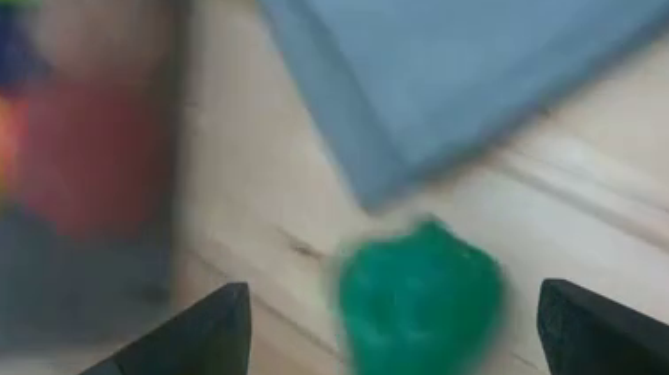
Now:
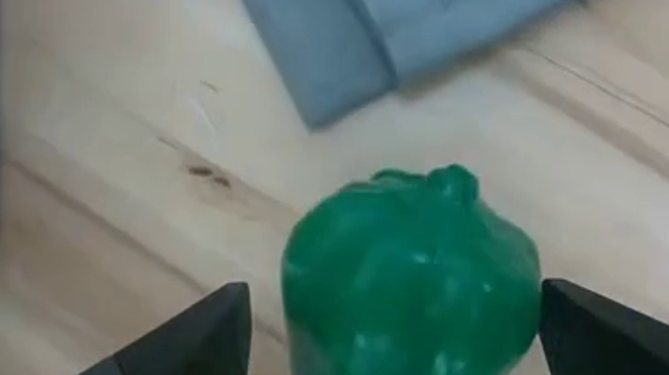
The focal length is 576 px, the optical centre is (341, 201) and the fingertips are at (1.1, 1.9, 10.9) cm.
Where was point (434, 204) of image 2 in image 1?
[414, 243]
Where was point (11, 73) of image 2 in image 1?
[196, 199]
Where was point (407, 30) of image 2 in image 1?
[416, 141]
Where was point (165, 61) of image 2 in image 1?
[282, 182]
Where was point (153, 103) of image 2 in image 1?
[273, 209]
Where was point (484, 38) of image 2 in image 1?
[469, 141]
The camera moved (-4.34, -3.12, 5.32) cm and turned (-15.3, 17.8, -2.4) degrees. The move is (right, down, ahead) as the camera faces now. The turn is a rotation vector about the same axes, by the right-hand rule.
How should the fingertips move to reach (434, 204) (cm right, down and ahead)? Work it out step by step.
Match in image 1: (414, 243)
Lens distortion: small
Corrected for the turn = (414, 243) rotated by (15.3, -17.8, 2.4) degrees = (234, 85)
Shift in x = 234 - 434 = -200 px
Pixels from centre = 234 - 341 = -107 px
Depth = (focal length · move right - pixels from centre · move ahead) / shift = (576 · (-4.34) - (-107) · 5.32) / (-200) = (-2499.84 - (-569.24)) / (-200) = -1930.6 / (-200) = 9.7 cm
Right of the camera = (x - centre x) · depth / focal length = (434 - 341) · 9.7 / 576 = 1.6 cm
Down from the camera = (y - centre y) · depth / focal length = (204 - 201) · 9.7 / 576 = 0.1 cm
Offset = (right, down, depth) - fingertips = (1.6, 0.1, 9.7) - (1.1, 1.9, 10.9) = (0.5, -1.8, -1.2) cm
Is that point where the fingertips would close? no
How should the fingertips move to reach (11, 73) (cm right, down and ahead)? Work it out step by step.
Match in image 1: (196, 199)
Lens distortion: small
Corrected for the turn = (196, 199) rotated by (15.3, -17.8, 2.4) degrees = (-27, 16)
Shift in y = 16 - 73 = -57 px
Pixels from centre = 16 - 201 = -185 px
Depth = (focal length · move down - pixels from centre · move ahead) / shift = (576 · (-3.12) - (-185) · 5.32) / (-57) = (-1797.12 - (-984.2)) / (-57) = -812.92 / (-57) = 14.3 cm
Right of the camera = (x - centre x) · depth / focal length = (11 - 341) · 14.3 / 576 = -8.2 cm
Down from the camera = (y - centre y) · depth / focal length = (73 - 201) · 14.3 / 576 = -3.2 cm
Offset = (right, down, depth) - fingertips = (-8.2, -3.2, 14.3) - (1.1, 1.9, 10.9) = (-9.3, -5.1, 3.4) cm
Is that point where the fingertips would close? no
